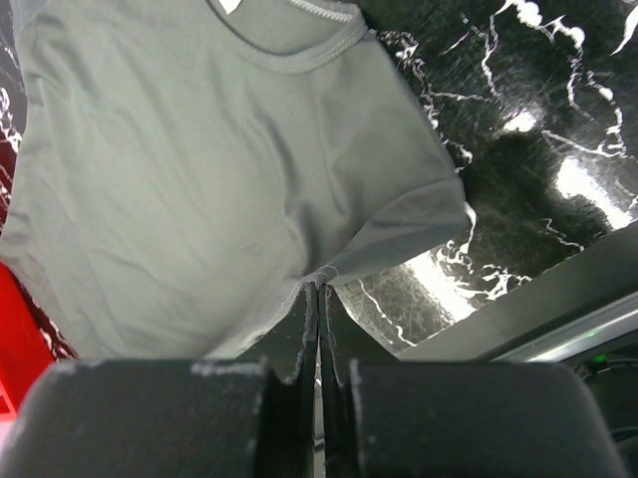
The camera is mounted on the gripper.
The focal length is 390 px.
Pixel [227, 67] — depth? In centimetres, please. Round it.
Depth: 30cm.
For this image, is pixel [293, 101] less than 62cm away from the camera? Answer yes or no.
yes
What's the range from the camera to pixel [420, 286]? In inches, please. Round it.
11in or so.
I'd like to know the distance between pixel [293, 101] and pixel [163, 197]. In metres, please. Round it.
I'd say 0.17m.
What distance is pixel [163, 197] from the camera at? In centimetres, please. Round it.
Maybe 37cm.
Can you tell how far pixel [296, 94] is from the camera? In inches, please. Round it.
Pixel [296, 94] sits about 11in away.
